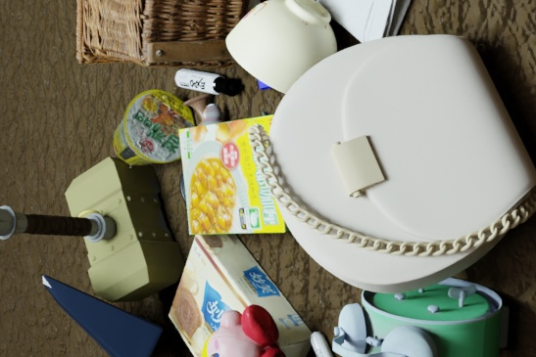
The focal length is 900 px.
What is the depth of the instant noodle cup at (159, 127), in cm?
121.7
